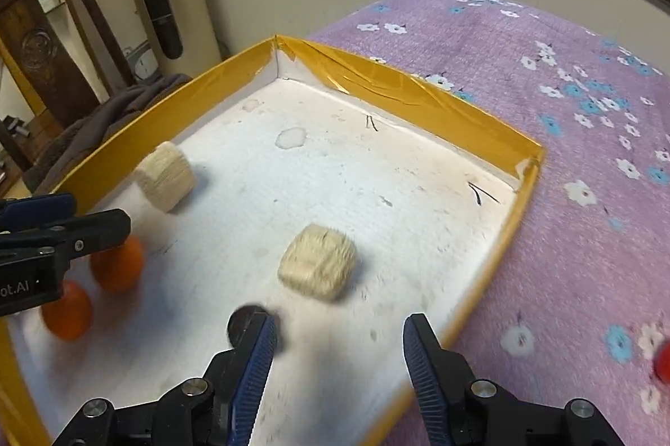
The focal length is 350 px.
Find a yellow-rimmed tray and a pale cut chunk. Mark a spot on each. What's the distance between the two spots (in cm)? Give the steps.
Yellow-rimmed tray: pixel (292, 134), depth ≈ 24.0 cm
Pale cut chunk: pixel (320, 259), depth ≈ 15.3 cm
Offset across the image ≈ 8.5 cm
Depth offset = 24.0 − 15.3 = 8.7 cm
Straight-line distance = √(offset across the image² + depth offset²) = √(8.5² + 8.7²) = 12.2 cm
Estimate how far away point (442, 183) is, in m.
0.211
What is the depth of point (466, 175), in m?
0.213
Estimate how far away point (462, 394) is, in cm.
7.5
